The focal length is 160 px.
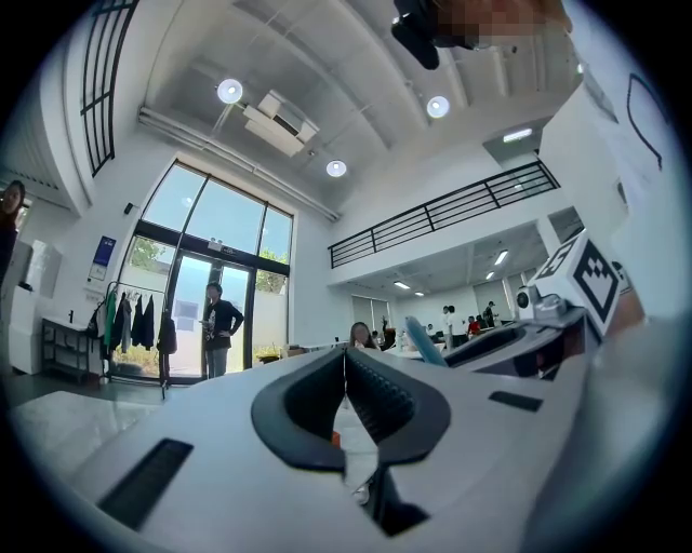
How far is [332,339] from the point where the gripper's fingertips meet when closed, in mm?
4593

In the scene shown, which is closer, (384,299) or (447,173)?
(447,173)

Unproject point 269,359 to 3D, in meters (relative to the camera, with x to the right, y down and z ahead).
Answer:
(-1.514, 1.759, 2.915)

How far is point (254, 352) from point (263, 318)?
769mm

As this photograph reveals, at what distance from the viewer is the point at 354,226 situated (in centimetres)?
470.5

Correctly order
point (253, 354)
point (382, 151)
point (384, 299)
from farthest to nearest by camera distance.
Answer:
point (384, 299) > point (382, 151) > point (253, 354)

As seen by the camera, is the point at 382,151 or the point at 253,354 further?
the point at 382,151

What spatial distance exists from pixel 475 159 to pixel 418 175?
1482 millimetres

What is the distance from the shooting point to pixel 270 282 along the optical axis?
145.79 inches

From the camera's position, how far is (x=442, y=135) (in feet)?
10.80

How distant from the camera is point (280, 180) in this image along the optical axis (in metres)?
3.70

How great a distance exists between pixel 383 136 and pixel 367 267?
3.98 m

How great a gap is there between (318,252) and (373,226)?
174.8 cm

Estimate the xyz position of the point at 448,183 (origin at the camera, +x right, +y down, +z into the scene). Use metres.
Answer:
(2.449, -2.126, 3.182)

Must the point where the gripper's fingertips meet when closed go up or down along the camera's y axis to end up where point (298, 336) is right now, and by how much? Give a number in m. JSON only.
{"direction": "down", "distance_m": 1.430}

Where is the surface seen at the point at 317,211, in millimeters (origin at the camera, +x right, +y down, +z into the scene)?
(-869, -1989, 5015)

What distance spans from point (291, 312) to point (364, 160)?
492.5cm

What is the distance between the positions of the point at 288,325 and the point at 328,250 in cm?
255.2

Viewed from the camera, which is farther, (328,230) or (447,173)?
(328,230)

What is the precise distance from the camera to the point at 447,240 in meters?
3.01

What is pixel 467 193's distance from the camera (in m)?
2.92

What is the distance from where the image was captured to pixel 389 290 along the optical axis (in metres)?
6.45

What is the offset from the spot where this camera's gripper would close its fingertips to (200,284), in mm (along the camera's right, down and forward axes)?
(-2706, 170, 2363)

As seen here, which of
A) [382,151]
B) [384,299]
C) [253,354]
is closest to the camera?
[253,354]

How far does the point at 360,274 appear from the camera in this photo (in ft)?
13.65

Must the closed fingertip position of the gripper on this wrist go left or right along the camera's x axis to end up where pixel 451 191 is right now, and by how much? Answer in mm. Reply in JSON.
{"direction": "right", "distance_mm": 2442}

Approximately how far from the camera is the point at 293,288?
12.470ft
